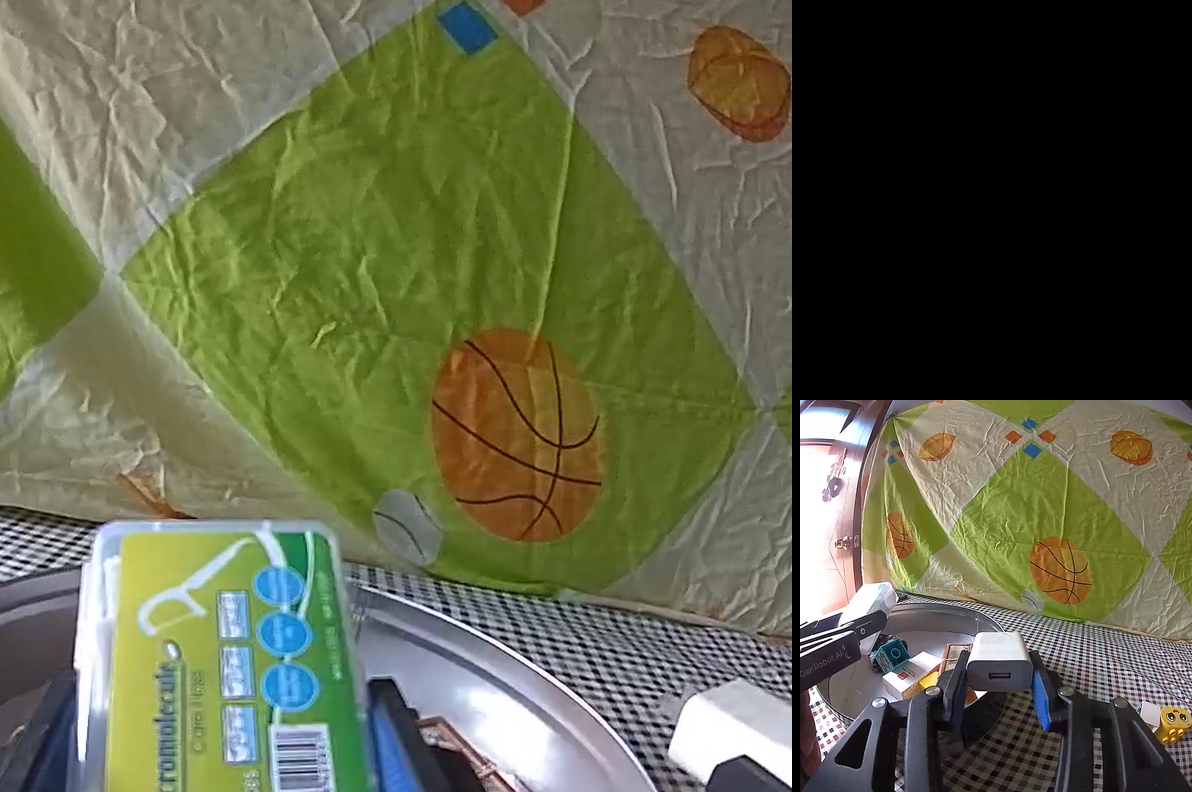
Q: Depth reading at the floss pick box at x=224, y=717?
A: 9.0 centimetres
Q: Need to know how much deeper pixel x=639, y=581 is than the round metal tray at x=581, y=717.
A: 30.9 centimetres
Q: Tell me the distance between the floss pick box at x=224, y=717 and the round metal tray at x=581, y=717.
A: 17.7 centimetres
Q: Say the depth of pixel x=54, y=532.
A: 41.7 centimetres
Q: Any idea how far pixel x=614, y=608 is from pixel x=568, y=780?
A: 34.5 centimetres
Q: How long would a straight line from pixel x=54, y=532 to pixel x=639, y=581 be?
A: 49.8 centimetres
